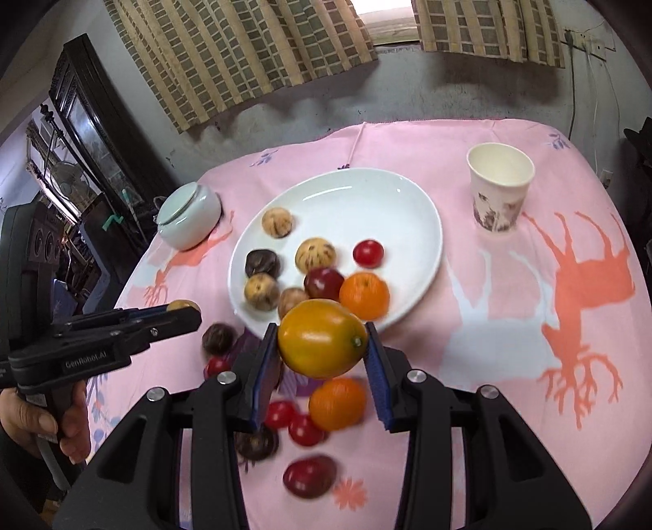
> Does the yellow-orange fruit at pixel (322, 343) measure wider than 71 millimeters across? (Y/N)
N.
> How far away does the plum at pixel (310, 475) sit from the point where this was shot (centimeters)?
14.4 centimeters.
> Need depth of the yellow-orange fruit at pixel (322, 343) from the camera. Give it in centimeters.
9.7 centimeters.
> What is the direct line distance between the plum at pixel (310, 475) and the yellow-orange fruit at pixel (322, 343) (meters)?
0.140 meters.
